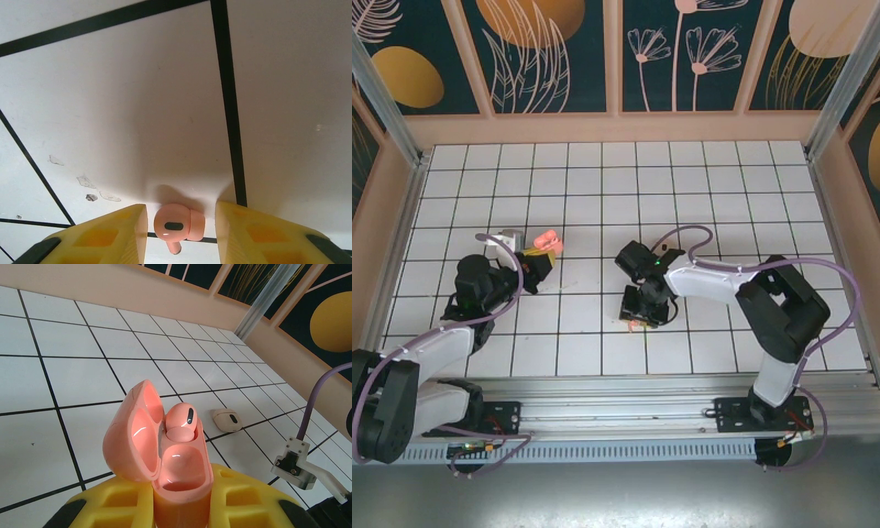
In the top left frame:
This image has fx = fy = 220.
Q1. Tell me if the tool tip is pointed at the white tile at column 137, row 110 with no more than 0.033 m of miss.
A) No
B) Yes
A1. A

